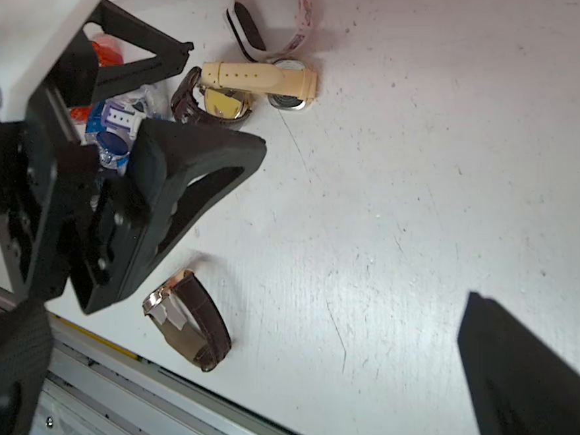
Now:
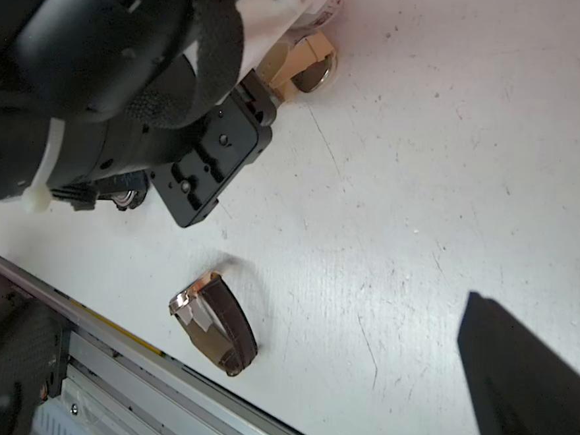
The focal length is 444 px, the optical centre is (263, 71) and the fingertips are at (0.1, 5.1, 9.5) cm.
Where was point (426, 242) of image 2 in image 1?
[387, 225]
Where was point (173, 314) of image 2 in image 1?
[147, 314]
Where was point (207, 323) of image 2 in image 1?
[181, 322]
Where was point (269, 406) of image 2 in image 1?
[244, 399]
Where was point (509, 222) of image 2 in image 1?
[461, 200]
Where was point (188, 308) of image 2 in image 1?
[161, 307]
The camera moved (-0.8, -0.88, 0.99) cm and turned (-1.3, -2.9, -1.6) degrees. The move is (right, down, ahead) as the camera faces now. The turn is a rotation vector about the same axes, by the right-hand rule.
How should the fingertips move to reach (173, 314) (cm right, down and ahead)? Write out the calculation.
In image 1: (147, 314)
Lens distortion: small
Without the rotation = (147, 314) rotated by (1.3, 2.9, 1.6) degrees = (166, 295)
Disparity in y = 295 − 314 = -19 px
Pixels from centre = 295 − 71 = 224 px
Depth = (focal length × move down − pixels from centre × move ahead) / disparity = (444 × (-0.88) − 224 × 0.99) / (-19) = (-390.72 − 221.76) / (-19) = -612.48 / (-19) = 32.2 cm
Right of the camera ≈ -6.5 cm
Down from the camera ≈ 16.4 cm
Offset = (right, down, depth) − fingertips = (-6.5, 16.4, 32.2) − (0.1, 5.1, 9.5) = (-6.6, 11.3, 22.7) cm
Between the fingers? no
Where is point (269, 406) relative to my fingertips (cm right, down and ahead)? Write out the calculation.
In image 1: (244, 399)
Lens distortion: small
Without the rotation = (244, 399) rotated by (1.3, 2.9, 1.6) degrees = (258, 383)
Disparity in y = 383 − 406 = -23 px
Pixels from centre = 383 − 71 = 312 px
Depth = (focal length × move down − pixels from centre × move ahead) / disparity = (444 × (-0.88) − 312 × 0.99) / (-23) = (-390.72 − 308.88) / (-23) = -699.6 / (-23) = 30.4 cm
Right of the camera ≈ 0.4 cm
Down from the camera ≈ 21.4 cm
Offset = (right, down, depth) − fingertips = (0.4, 21.4, 30.4) − (0.1, 5.1, 9.5) = (0.3, 16.3, 20.9) cm
Between the fingers? no
